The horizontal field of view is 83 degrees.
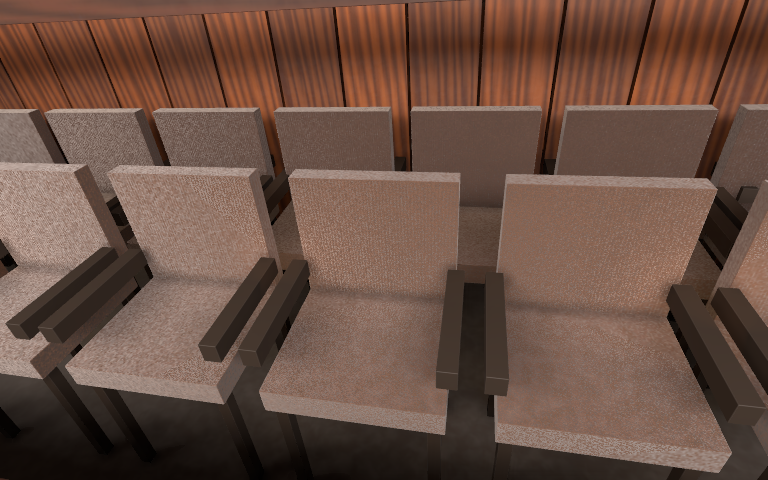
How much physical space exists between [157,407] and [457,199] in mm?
1463

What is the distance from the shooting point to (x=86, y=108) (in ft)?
7.197

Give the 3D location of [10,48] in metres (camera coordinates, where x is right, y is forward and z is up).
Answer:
(-1.798, 2.087, 0.922)

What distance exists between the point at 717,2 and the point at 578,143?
2.054 feet

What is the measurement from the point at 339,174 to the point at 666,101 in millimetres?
1344

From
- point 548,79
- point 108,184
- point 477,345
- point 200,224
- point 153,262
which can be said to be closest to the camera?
point 200,224

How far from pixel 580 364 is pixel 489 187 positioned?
2.778 ft

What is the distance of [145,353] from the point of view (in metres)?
1.258

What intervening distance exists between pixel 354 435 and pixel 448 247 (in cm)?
81.5

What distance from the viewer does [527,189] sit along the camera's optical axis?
111.0 centimetres

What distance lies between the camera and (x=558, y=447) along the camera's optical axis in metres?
1.014

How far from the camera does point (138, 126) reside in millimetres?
1935

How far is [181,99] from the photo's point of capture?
2.064 meters

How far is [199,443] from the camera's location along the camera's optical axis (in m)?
1.589

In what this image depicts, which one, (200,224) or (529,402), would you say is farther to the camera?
(200,224)

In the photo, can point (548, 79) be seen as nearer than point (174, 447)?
No

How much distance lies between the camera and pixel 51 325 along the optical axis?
119.0 centimetres

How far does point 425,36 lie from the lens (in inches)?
67.30

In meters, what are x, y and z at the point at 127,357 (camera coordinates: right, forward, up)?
(-0.739, 1.249, -0.338)

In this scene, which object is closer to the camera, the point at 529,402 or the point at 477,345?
the point at 529,402

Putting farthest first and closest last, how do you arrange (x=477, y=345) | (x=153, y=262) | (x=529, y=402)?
(x=477, y=345)
(x=153, y=262)
(x=529, y=402)

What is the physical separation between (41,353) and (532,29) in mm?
1969

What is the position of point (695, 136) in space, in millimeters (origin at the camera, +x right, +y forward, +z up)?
(1092, 1520, 363)
